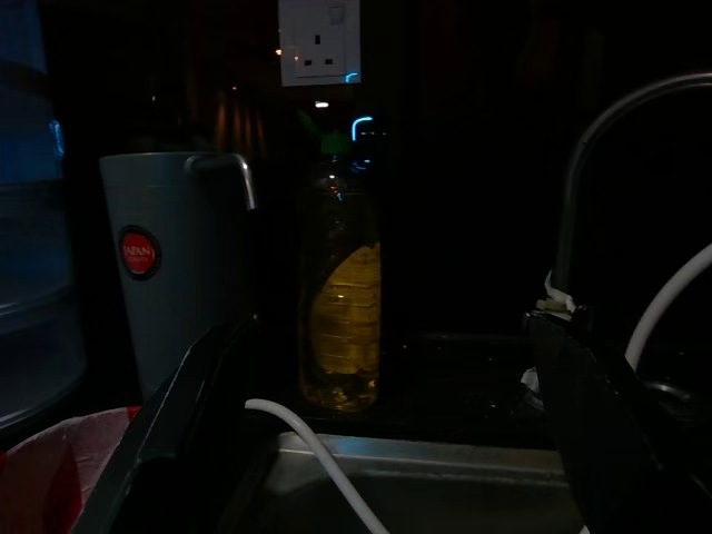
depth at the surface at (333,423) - 43.1 cm.
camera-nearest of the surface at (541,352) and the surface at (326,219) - The surface at (541,352).
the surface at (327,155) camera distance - 41.9 cm.
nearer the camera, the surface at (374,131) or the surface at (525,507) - The surface at (525,507).
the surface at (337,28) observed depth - 45.0 cm.
